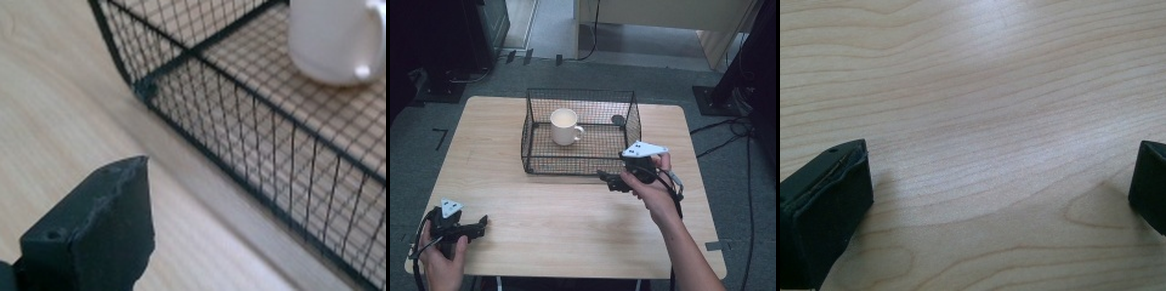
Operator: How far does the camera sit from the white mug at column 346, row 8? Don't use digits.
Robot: twenty-five centimetres
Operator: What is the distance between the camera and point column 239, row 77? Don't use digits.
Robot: thirty-five centimetres
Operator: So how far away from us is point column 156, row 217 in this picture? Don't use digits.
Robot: twenty-eight centimetres
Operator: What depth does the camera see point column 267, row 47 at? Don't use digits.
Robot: thirty-six centimetres
